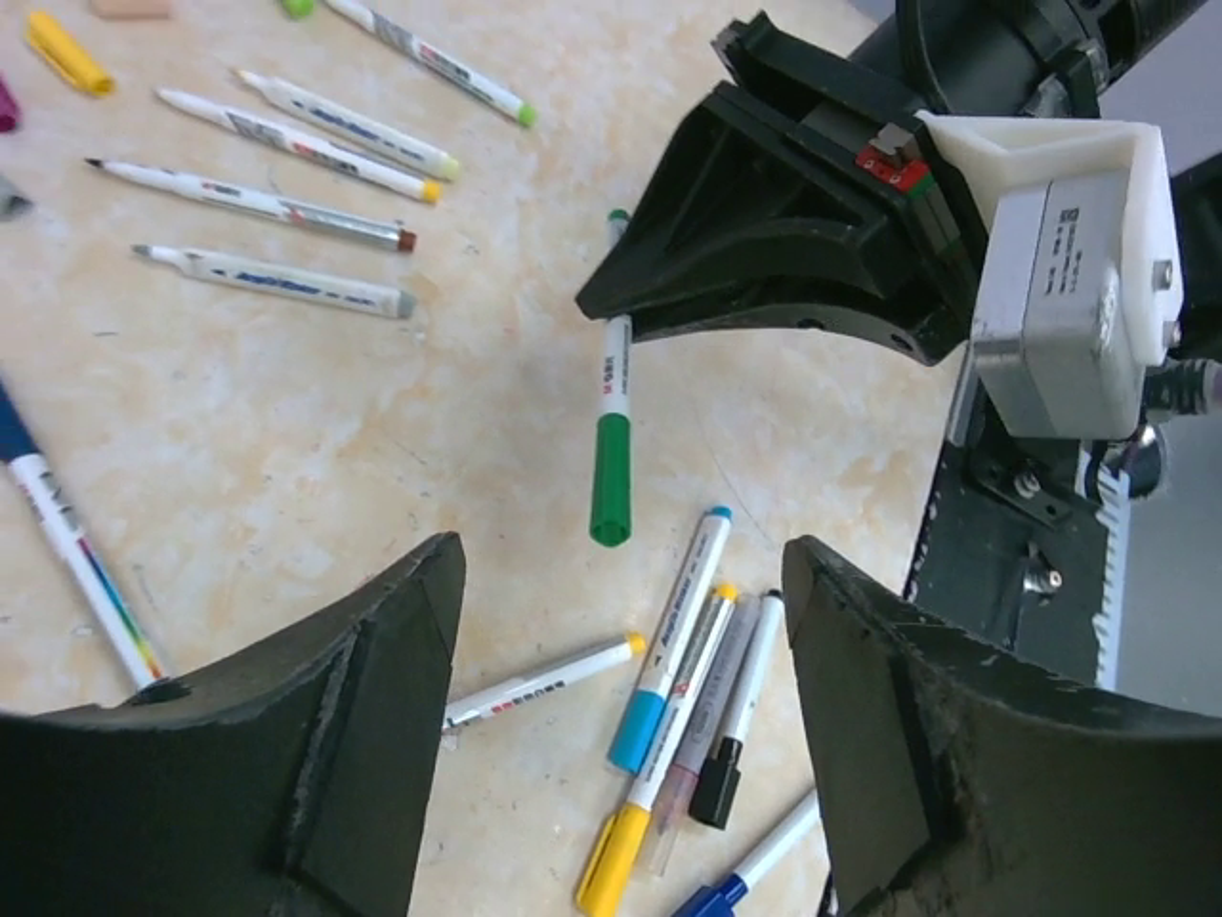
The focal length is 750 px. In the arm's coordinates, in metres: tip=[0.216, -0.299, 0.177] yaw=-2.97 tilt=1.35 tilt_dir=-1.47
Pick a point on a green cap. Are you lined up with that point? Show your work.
Green cap: pixel (613, 453)
Spot straight below the gripper: (509, 686)
Offset right in the picture: about 0.014 m
Offset up in the picture: about 0.054 m
Picture right, in the arm's axes = (cos(yaw), sin(yaw)) = (cos(-2.97), sin(-2.97)) = (-0.985, -0.171)
Picture up, in the arm's axes = (-sin(yaw), cos(yaw)) = (0.171, -0.985)
Move = offset right * picture right + offset up * picture up = 0.014 * (-0.985, -0.171) + 0.054 * (0.171, -0.985) = (-0.005, -0.056) m
Goal = tip + move = (0.216, -0.299) + (-0.005, -0.056) = (0.211, -0.355) m
Distance to move = sqrt((-0.005)^2 + (-0.056)^2) = 0.056 m
Lined up (within 0.02 m)? 0.056 >= 0.02, so no
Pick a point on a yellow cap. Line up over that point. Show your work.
Yellow cap: pixel (604, 879)
Spot straight below the gripper: (509, 686)
Offset right in the picture: about 0.040 m
Offset up in the picture: about -0.065 m
Picture right, in the arm's axes = (cos(yaw), sin(yaw)) = (cos(-2.97), sin(-2.97)) = (-0.985, -0.171)
Picture up, in the arm's axes = (-sin(yaw), cos(yaw)) = (0.171, -0.985)
Move = offset right * picture right + offset up * picture up = 0.040 * (-0.985, -0.171) + (-0.065) * (0.171, -0.985) = (-0.051, 0.057) m
Goal = tip + move = (0.216, -0.299) + (-0.051, 0.057) = (0.165, -0.242) m
Distance to move = sqrt((-0.051)^2 + 0.057^2) = 0.076 m
Already lined up (within 0.02 m)? 0.076 >= 0.02, so no
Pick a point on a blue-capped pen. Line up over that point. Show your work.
Blue-capped pen: pixel (791, 831)
Spot straight below the gripper: (509, 686)
Offset right in the picture: about 0.118 m
Offset up in the picture: about -0.049 m
Picture right, in the arm's axes = (cos(yaw), sin(yaw)) = (cos(-2.97), sin(-2.97)) = (-0.985, -0.171)
Picture up, in the arm's axes = (-sin(yaw), cos(yaw)) = (0.171, -0.985)
Move = offset right * picture right + offset up * picture up = 0.118 * (-0.985, -0.171) + (-0.049) * (0.171, -0.985) = (-0.125, 0.028) m
Goal = tip + move = (0.216, -0.299) + (-0.125, 0.028) = (0.091, -0.271) m
Distance to move = sqrt((-0.125)^2 + 0.028^2) = 0.128 m
Already lined up (within 0.02 m)? 0.128 >= 0.02, so no
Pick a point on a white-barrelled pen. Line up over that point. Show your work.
White-barrelled pen: pixel (249, 125)
Spot straight below the gripper: (509, 686)
Offset right in the picture: about -0.140 m
Offset up in the picture: about 0.238 m
Picture right, in the arm's axes = (cos(yaw), sin(yaw)) = (cos(-2.97), sin(-2.97)) = (-0.985, -0.171)
Picture up, in the arm's axes = (-sin(yaw), cos(yaw)) = (0.171, -0.985)
Move = offset right * picture right + offset up * picture up = -0.140 * (-0.985, -0.171) + 0.238 * (0.171, -0.985) = (0.179, -0.210) m
Goal = tip + move = (0.216, -0.299) + (0.179, -0.210) = (0.395, -0.509) m
Distance to move = sqrt(0.179^2 + (-0.210)^2) = 0.276 m
Already lined up (within 0.02 m)? 0.276 >= 0.02, so no
